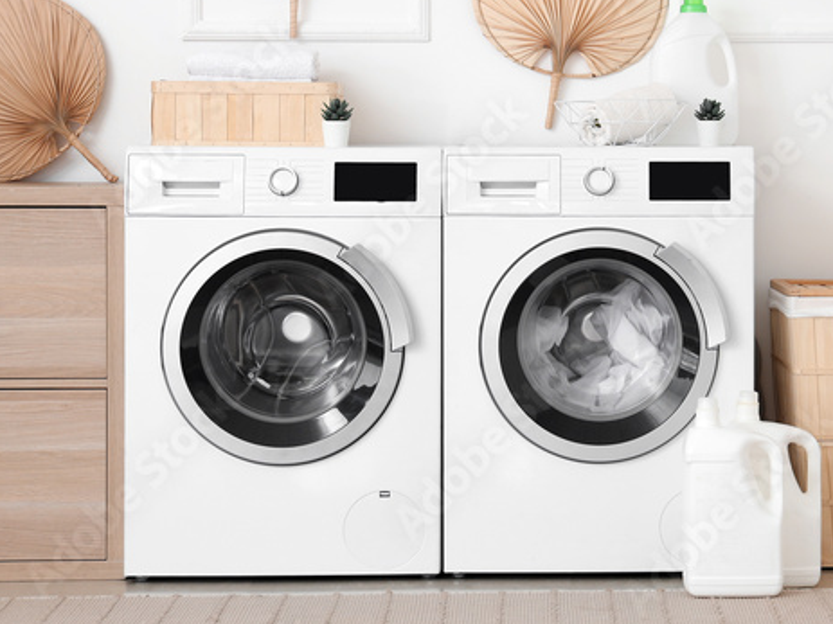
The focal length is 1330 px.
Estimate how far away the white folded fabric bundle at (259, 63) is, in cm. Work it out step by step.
Edge pixels: (186, 62), (316, 62)
True span ~ 30.2 cm
Span in pixels = 316 - 186 = 130 px
Distance = focal length * true span / span in pixels = 1330 * 30.2 / 130 = 309.0 cm
